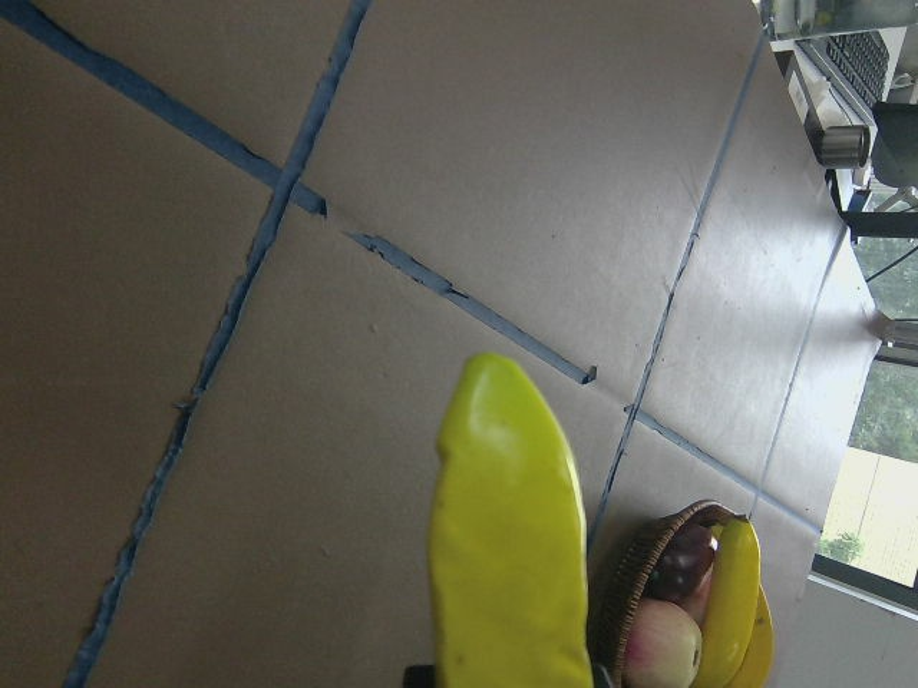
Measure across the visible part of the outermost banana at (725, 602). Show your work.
Real span: about 4.3 cm
Edge pixels: (708, 600), (755, 608)
Span in pixels = sqrt((755 - 708)^2 + (608 - 600)^2) = 48 px
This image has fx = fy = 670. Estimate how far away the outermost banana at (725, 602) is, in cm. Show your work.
Distance = focal length * real span / span in pixels = 670 * 4.3 / 48 = 60.0 cm
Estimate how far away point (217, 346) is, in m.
0.303
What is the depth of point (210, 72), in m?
0.280
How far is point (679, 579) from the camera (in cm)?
60.1
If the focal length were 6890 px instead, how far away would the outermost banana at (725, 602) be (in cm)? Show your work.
Distance = focal length * real span / span in pixels = 6890 * 4.3 / 48 = 617.2 cm
